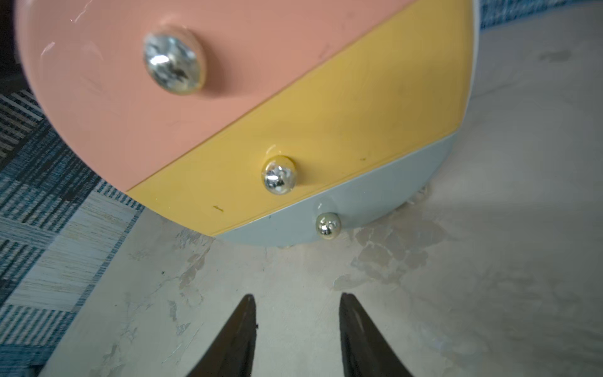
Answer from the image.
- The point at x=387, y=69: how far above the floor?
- 170 millimetres
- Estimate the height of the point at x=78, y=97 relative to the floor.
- 224 millimetres
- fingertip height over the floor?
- 130 millimetres
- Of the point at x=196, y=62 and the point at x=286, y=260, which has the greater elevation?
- the point at x=196, y=62
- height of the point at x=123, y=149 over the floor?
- 200 millimetres
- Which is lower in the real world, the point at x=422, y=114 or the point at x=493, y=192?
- the point at x=493, y=192
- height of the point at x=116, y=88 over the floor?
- 218 millimetres
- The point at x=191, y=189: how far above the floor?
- 161 millimetres
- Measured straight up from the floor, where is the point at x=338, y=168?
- 130 millimetres
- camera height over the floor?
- 223 millimetres
